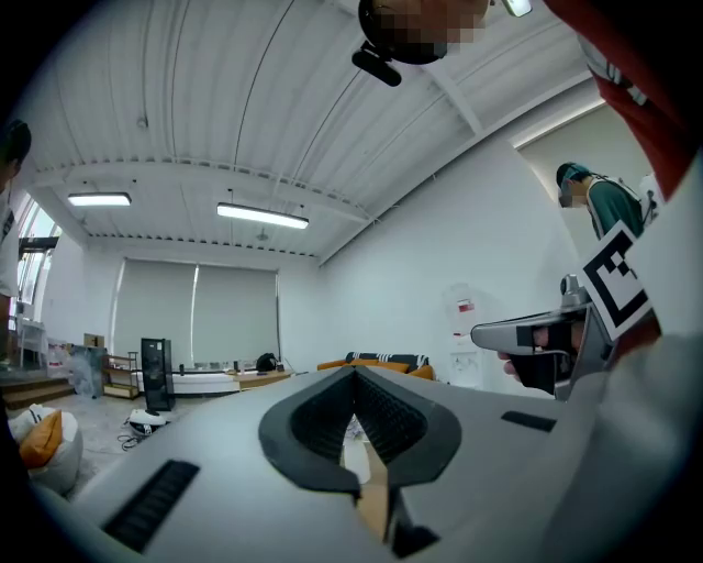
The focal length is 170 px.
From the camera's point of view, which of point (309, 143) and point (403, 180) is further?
point (403, 180)

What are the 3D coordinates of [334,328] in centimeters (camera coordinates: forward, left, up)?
(348.4, 38.0, -97.6)

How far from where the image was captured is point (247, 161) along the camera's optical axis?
149.1 cm

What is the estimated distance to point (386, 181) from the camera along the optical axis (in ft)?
6.770

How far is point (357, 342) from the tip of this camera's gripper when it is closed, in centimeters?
289.3

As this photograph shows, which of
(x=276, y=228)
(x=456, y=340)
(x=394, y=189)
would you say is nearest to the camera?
(x=456, y=340)

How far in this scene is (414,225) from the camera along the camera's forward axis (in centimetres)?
204.6

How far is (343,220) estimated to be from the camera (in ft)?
9.615

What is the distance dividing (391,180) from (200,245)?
3.710 meters

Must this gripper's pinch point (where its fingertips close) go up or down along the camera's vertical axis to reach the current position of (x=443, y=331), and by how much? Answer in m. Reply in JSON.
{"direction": "down", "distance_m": 0.473}

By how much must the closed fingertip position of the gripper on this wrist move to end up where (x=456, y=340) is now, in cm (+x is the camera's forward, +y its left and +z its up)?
(113.3, -88.5, -43.9)

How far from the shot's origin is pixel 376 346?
96.08 inches

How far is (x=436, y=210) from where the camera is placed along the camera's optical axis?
1.780 m

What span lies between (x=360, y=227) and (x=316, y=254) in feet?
5.090

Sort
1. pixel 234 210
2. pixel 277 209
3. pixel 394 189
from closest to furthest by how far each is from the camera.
1. pixel 234 210
2. pixel 394 189
3. pixel 277 209

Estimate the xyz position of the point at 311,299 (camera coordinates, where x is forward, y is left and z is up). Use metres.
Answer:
(3.627, 0.909, -0.373)

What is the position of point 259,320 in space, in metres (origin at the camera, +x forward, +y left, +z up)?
(3.043, 1.856, -0.756)

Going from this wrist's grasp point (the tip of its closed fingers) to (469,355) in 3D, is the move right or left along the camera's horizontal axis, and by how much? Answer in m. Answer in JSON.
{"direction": "right", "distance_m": 0.941}

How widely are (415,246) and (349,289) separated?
1529mm

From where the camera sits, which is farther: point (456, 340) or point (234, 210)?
point (234, 210)

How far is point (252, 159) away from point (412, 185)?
198.2 centimetres

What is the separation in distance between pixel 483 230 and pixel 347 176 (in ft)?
5.661

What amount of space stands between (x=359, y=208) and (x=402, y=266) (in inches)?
48.82

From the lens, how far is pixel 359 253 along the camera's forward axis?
297.9 cm

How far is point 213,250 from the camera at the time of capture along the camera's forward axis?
274.7 cm

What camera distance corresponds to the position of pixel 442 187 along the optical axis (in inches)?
67.33

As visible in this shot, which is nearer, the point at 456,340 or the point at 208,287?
the point at 456,340
